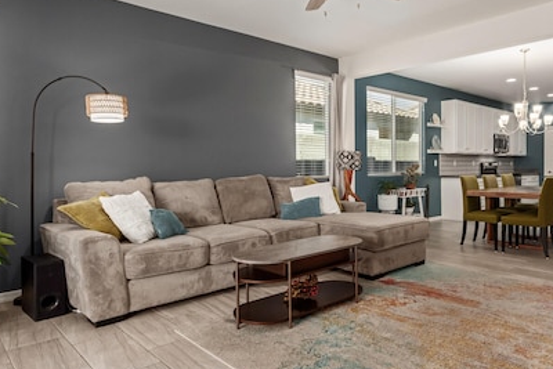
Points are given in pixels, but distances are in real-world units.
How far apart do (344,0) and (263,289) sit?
9.50 feet

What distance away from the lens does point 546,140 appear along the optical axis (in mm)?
10483

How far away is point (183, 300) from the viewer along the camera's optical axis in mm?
3516

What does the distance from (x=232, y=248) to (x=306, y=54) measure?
133 inches

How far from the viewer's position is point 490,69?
6576 millimetres

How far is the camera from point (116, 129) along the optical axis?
4.24m

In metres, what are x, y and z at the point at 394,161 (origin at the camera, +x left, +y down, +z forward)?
(-2.11, -0.42, 7.21)

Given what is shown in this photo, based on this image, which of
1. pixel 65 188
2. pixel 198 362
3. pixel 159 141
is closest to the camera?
pixel 198 362

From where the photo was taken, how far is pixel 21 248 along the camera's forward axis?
378cm

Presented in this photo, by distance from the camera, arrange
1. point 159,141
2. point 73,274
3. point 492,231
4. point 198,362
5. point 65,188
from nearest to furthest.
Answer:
point 198,362, point 73,274, point 65,188, point 159,141, point 492,231

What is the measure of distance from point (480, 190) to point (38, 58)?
208 inches

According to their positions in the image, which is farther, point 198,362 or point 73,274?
point 73,274

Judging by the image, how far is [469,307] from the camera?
3081 millimetres

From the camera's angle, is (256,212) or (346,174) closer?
(256,212)

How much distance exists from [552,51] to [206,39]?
15.4 feet

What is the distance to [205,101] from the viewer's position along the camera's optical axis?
15.9 ft

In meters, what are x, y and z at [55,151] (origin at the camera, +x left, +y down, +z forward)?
(1.97, -0.30, 3.92)

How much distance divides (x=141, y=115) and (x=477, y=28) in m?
3.85

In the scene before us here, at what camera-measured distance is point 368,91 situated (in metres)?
6.72

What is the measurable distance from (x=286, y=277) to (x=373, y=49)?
409 cm

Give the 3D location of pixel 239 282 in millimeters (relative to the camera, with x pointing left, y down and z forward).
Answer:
(239, 670, 2898)

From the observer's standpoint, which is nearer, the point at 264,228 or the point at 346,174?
the point at 264,228

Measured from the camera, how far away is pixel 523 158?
1046 cm
